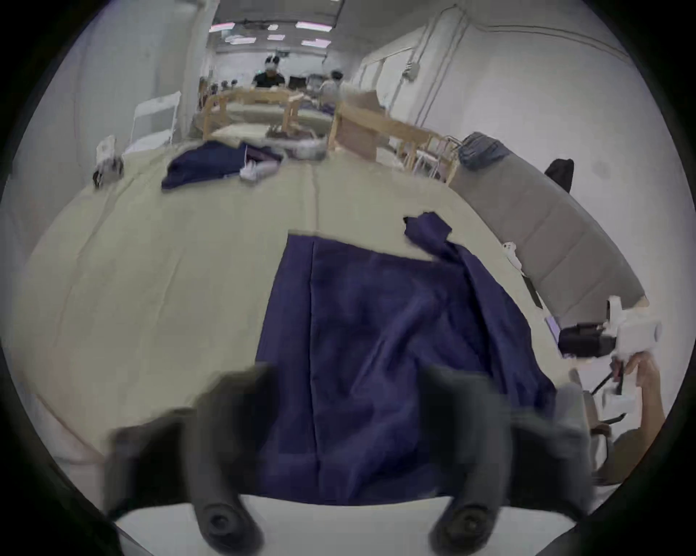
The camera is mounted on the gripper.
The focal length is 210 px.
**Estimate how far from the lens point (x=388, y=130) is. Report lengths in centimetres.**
79.8 cm.

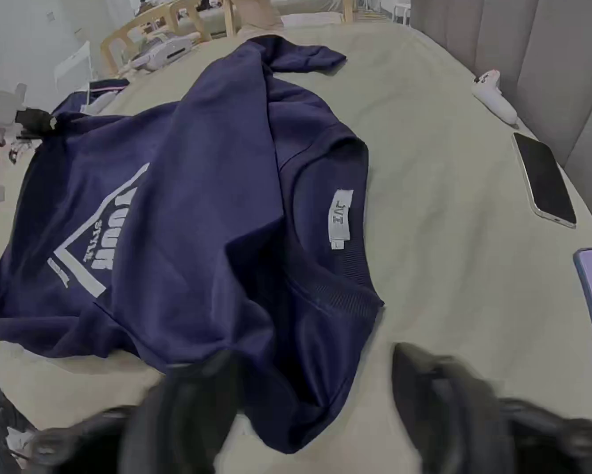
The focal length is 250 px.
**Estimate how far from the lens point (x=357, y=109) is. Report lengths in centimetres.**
29.8 cm.

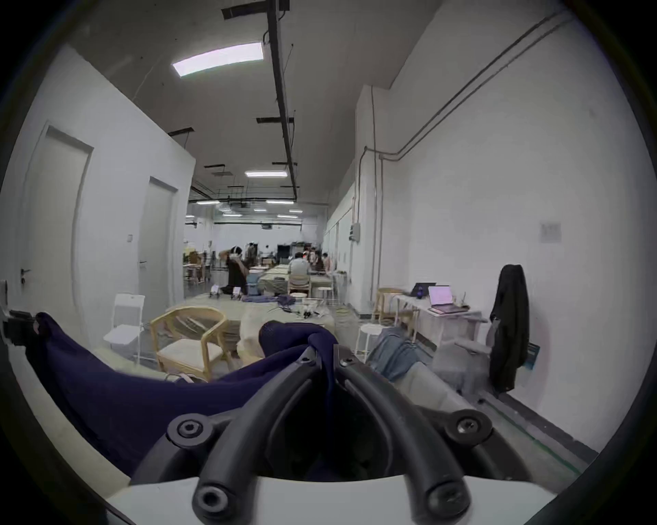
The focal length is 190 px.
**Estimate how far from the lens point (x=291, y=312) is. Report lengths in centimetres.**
225.2 cm.

